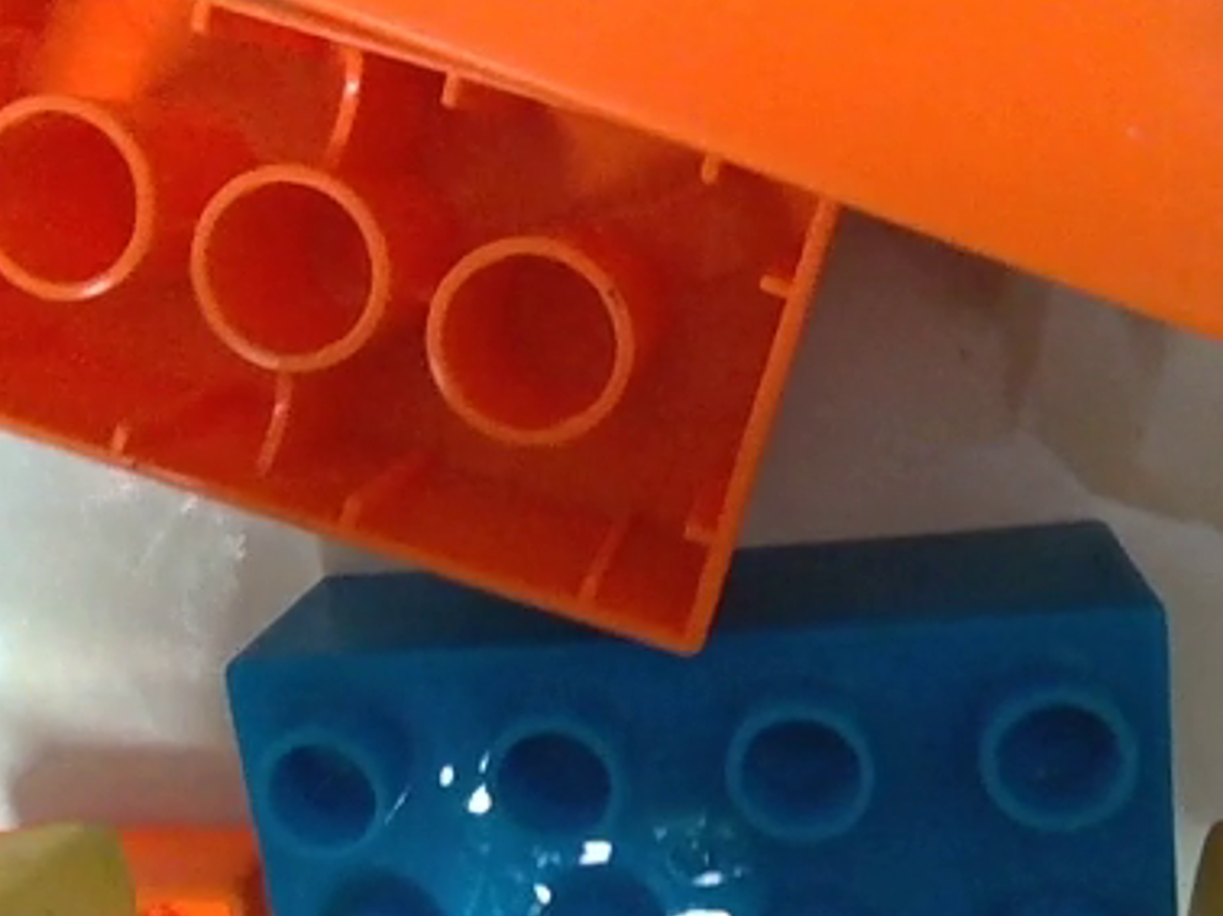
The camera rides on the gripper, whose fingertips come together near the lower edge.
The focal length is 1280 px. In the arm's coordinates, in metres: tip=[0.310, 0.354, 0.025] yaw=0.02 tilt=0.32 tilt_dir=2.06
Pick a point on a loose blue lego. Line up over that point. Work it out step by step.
Loose blue lego: pixel (703, 797)
Spot straight below the gripper: (662, 886)
Gap right in the picture ≈ 0.003 m
Gap up in the picture ≈ 0.010 m
Picture right, in the arm's axes = (cos(yaw), sin(yaw)) = (cos(0.02), sin(0.02)) = (1.000, 0.020)
Picture up, in the arm's axes = (-sin(yaw), cos(yaw)) = (-0.020, 1.000)
Move = gap right × picture right + gap up × picture up = 0.003 × (1.000, 0.020) + 0.010 × (-0.020, 1.000) = (0.003, 0.010) m
New position = tip + move = (0.310, 0.354) + (0.003, 0.010) = (0.313, 0.364) m
Distance to move = √(0.003² + 0.010²) = 0.010 m
Already lined up (within 0.02 m)? 0.010 < 0.02, so yes
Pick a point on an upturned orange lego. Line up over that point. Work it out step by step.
Upturned orange lego: pixel (315, 267)
Spot straight below the gripper: (662, 886)
Gap right in the picture ≈ -0.024 m
Gap up in the picture ≈ 0.045 m
Picture right, in the arm's axes = (cos(yaw), sin(yaw)) = (cos(0.02), sin(0.02)) = (1.000, 0.020)
Picture up, in the arm's axes = (-sin(yaw), cos(yaw)) = (-0.020, 1.000)
Move = gap right × picture right + gap up × picture up = -0.024 × (1.000, 0.020) + 0.045 × (-0.020, 1.000) = (-0.025, 0.045) m
New position = tip + move = (0.310, 0.354) + (-0.025, 0.045) = (0.285, 0.399) m
Distance to move = √((-0.025)² + 0.045²) = 0.051 m
Already lined up (within 0.02 m)? 0.051 ≥ 0.02, so no
